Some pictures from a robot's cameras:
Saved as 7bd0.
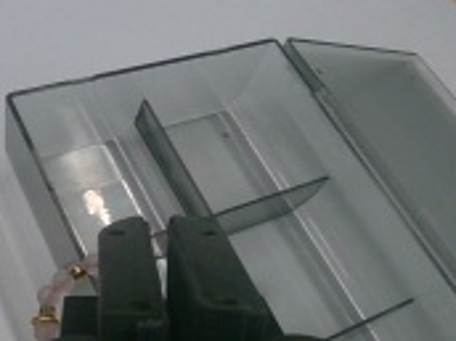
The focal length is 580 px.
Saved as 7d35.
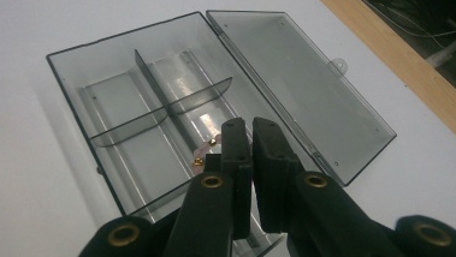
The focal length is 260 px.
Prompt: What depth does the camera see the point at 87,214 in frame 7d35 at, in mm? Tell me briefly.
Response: Close to 177 millimeters.

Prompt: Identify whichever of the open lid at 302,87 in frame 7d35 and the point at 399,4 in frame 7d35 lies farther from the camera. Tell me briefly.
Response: It's the point at 399,4 in frame 7d35.

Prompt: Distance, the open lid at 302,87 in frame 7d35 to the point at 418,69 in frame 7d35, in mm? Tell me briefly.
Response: My estimate is 193 millimeters.

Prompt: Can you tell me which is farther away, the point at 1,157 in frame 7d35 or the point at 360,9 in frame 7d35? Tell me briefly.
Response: The point at 360,9 in frame 7d35 is further.

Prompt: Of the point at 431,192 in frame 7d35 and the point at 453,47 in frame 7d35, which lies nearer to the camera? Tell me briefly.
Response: The point at 431,192 in frame 7d35 is nearer.

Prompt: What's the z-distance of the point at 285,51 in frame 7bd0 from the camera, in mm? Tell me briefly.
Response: The depth is 262 millimeters.

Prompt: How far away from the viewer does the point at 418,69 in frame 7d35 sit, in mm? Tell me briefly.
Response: Maybe 347 millimeters.

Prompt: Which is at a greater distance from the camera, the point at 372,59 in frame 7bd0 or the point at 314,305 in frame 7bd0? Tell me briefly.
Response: The point at 372,59 in frame 7bd0 is further away.

